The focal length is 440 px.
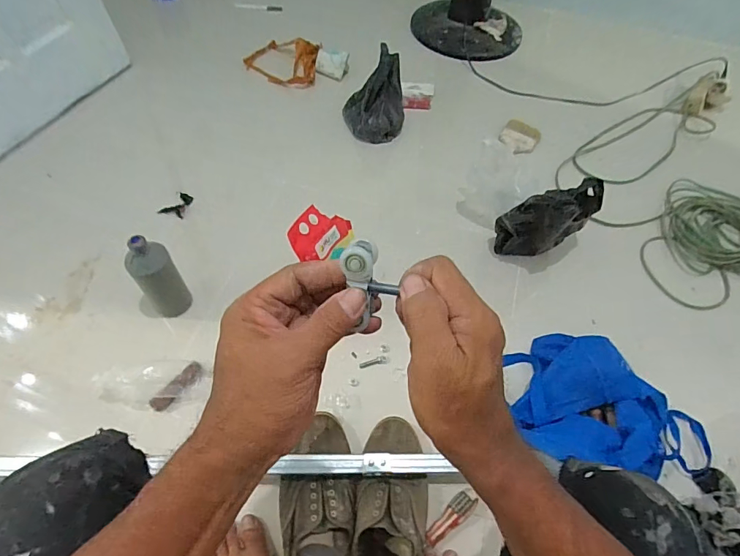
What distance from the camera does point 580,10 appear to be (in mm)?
1504

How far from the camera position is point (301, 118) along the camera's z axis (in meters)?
1.293

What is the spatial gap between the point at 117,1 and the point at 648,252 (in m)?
1.808

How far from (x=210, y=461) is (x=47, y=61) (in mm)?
1313

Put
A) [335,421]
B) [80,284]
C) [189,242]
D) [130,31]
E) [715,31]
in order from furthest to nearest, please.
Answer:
[130,31]
[715,31]
[189,242]
[80,284]
[335,421]

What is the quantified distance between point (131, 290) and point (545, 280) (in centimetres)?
89.7

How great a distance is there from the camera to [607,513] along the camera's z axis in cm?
36.9

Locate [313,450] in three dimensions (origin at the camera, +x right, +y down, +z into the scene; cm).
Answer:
(-9.5, 29.0, 73.8)

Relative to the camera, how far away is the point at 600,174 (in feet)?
3.860

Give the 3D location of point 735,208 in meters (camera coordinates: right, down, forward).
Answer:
(0.898, -0.170, 1.078)

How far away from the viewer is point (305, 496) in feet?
2.252

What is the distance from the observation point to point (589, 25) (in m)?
1.514

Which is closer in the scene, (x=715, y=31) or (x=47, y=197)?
(x=47, y=197)

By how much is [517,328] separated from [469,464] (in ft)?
2.474

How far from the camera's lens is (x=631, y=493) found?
1.196 feet

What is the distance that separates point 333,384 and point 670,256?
33.20 inches

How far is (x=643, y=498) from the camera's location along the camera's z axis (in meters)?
0.356

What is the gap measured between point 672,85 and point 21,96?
1.862m

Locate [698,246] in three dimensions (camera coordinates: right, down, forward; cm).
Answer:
(77.6, -7.5, 103.4)

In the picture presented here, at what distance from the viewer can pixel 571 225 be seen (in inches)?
34.80

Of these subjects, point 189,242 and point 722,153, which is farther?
point 722,153

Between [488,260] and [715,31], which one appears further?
[715,31]

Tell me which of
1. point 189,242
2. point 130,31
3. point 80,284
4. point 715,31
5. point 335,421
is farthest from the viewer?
point 130,31
